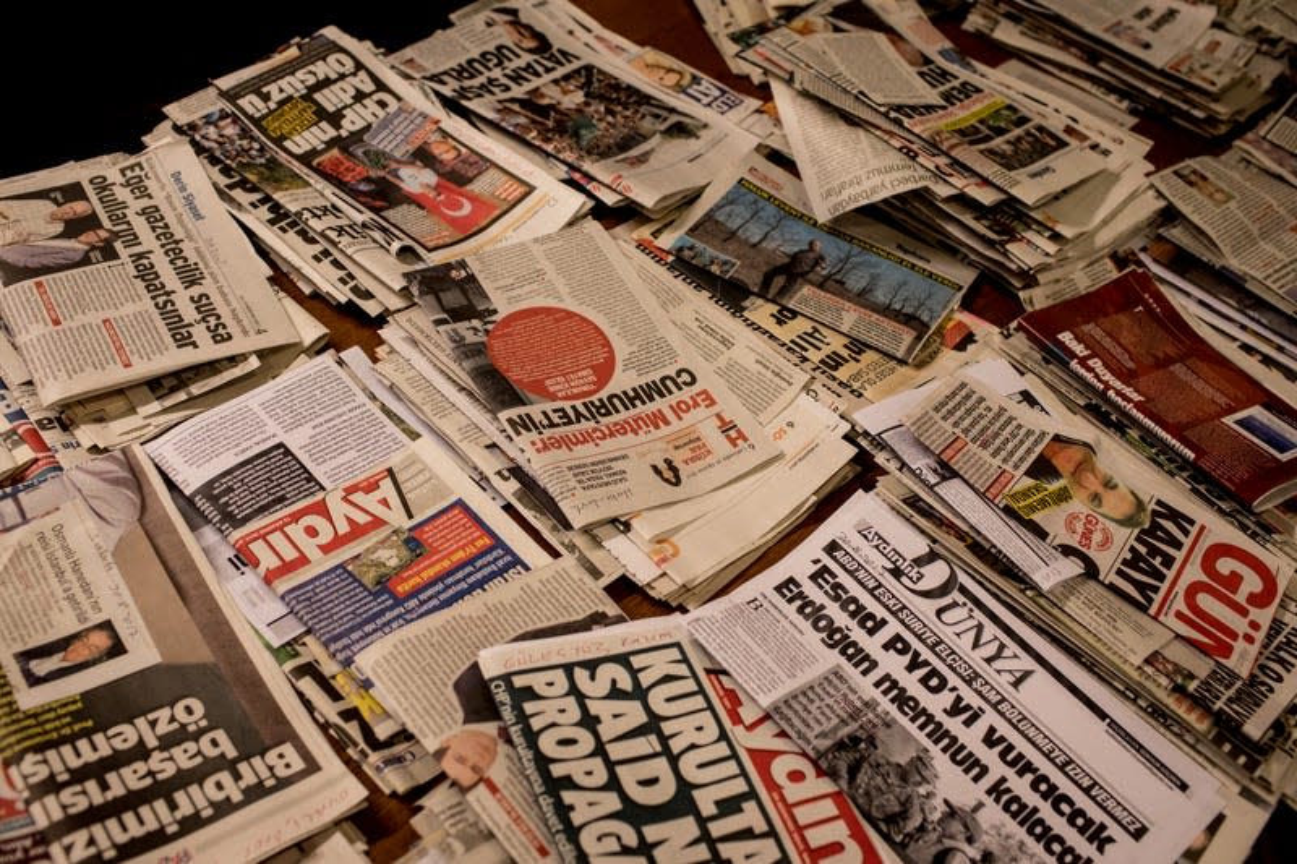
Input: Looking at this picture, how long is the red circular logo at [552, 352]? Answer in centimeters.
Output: 13.0 cm
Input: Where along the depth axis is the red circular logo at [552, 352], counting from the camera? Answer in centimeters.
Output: 130.7 cm
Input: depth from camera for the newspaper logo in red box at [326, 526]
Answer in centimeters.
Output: 118.0 cm
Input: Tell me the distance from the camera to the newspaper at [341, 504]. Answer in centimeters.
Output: 119.5 cm
